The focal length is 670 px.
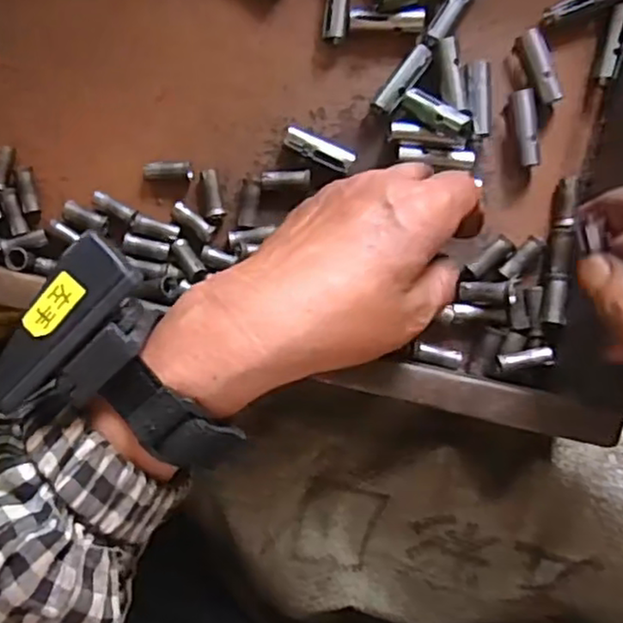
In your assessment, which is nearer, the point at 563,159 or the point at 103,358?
the point at 103,358

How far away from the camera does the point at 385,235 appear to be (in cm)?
26.3

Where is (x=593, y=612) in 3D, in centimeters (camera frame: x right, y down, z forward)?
(13.7, 15.0, 36.3)

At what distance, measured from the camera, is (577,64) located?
0.36 metres

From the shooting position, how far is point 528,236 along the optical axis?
35.7 centimetres

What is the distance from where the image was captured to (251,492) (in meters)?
0.35

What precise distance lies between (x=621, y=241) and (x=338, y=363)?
0.13m

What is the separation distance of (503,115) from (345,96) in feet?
0.26

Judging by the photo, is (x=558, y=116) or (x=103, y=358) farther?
(x=558, y=116)

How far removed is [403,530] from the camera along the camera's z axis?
0.36m

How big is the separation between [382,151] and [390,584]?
0.742ft

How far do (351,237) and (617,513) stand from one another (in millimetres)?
197

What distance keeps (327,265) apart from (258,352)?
43mm

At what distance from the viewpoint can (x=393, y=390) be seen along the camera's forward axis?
30.5cm

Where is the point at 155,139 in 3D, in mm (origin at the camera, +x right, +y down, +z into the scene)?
(-86, -93, 354)

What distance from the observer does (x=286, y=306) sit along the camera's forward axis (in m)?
0.25

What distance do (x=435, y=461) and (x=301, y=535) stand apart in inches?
3.12

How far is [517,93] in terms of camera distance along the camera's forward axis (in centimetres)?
35.4

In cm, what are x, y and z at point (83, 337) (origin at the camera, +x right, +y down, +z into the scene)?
(-8.2, 0.9, 23.0)

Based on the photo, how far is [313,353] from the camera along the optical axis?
250 mm
